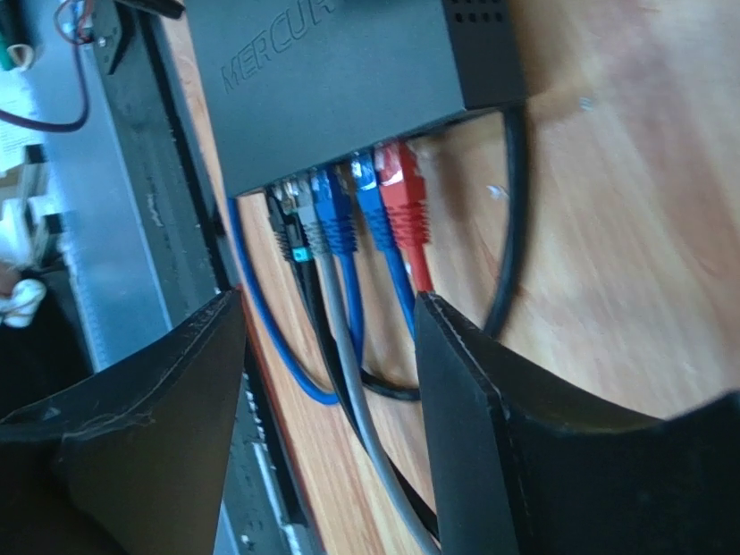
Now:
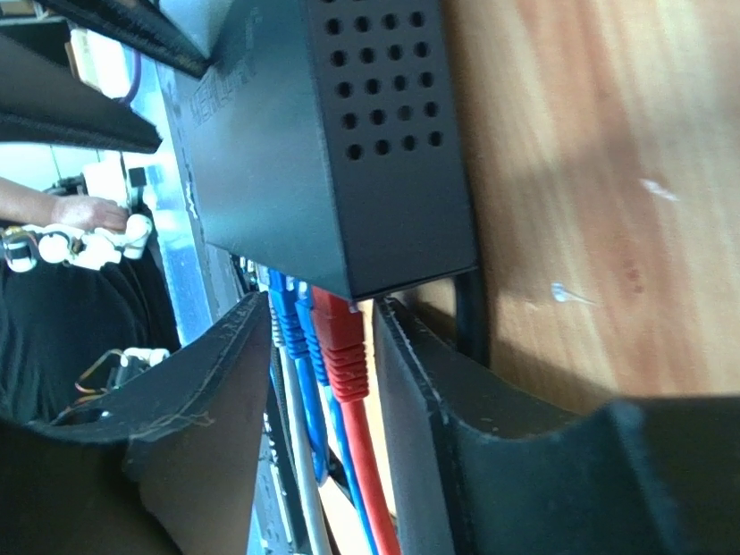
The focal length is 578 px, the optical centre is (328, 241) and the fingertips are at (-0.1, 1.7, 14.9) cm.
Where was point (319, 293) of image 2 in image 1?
[393, 156]
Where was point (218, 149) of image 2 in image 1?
[270, 98]
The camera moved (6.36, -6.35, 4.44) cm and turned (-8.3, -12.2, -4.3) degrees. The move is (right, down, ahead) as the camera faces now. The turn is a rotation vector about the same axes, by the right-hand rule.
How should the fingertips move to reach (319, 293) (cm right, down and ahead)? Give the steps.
In image 1: (393, 156)
Lens distortion: small
With the camera's turn undone = (393, 156) rotated by (8.3, 12.2, 4.3) degrees = (537, 72)
Disparity in y = 72 - 293 = -221 px
Pixels from centre = 72 - 241 = -169 px
Depth = (focal length × move down - pixels from centre × move ahead) / disparity = (578 × (-6.35) - (-169) × 4.44) / (-221) = (-3670.3 - (-750.36)) / (-221) = -2919.94 / (-221) = 13.2 cm
Right of the camera = (x - centre x) × depth / focal length = (319 - 328) × 13.2 / 578 = -0.2 cm
Down from the camera = (y - centre y) × depth / focal length = (293 - 241) × 13.2 / 578 = 1.2 cm
From the fingertips = (right, down, depth) - fingertips = (-0.2, 1.2, 13.2) - (-0.1, 1.7, 14.9) = (-0.1, -0.5, -1.7) cm
Between the fingers? maybe
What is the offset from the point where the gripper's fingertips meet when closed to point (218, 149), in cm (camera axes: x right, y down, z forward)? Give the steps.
In image 1: (270, 98)
Lens distortion: small
With the camera's turn undone = (270, 98) rotated by (8.3, 12.2, 4.3) degrees = (409, 5)
Disparity in x = 409 - 218 = 191 px
Pixels from centre = 409 - 328 = 81 px
Depth = (focal length × move right - pixels from centre × move ahead) / disparity = (578 × 6.36 - 81 × 4.44) / 191 = (3676.08 - 359.64) / 191 = 3316.44 / 191 = 17.4 cm
Right of the camera = (x - centre x) × depth / focal length = (218 - 328) × 17.4 / 578 = -3.3 cm
Down from the camera = (y - centre y) × depth / focal length = (149 - 241) × 17.4 / 578 = -2.8 cm
From the fingertips = (right, down, depth) - fingertips = (-3.3, -2.8, 17.4) - (-0.1, 1.7, 14.9) = (-3.2, -4.5, 2.5) cm
Between the fingers? no
